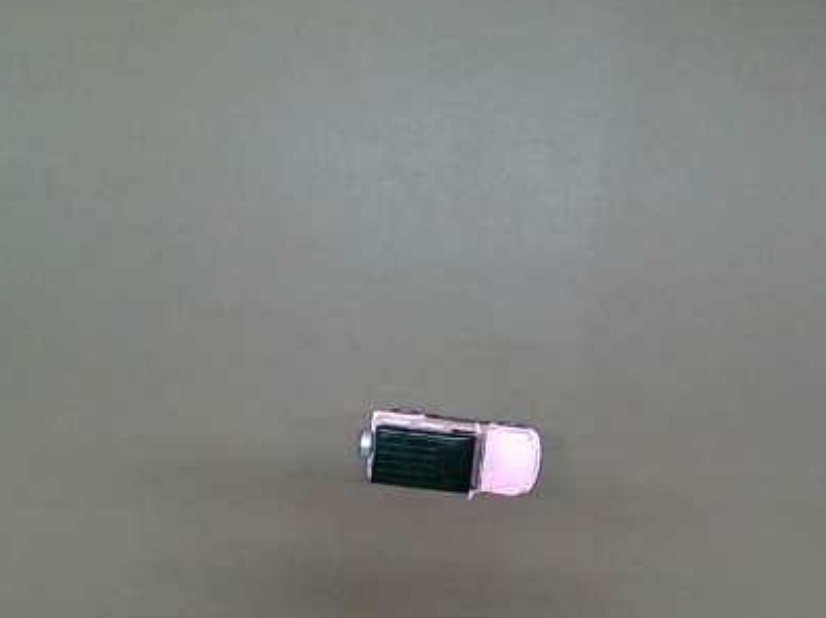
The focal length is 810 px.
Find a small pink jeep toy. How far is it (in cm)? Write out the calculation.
Location: (418, 451)
Edges: (359, 444), (539, 465)
Size in pixels = √((539 - 359)² + (465 - 444)²) = 181 px
Actual size ≈ 13.1 cm
Depth = focal length × actual size / size in pixels = 810 × 13.1 / 181 = 58.6 cm
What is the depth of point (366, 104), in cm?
57.5
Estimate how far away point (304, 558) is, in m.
0.627
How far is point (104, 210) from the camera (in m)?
0.587
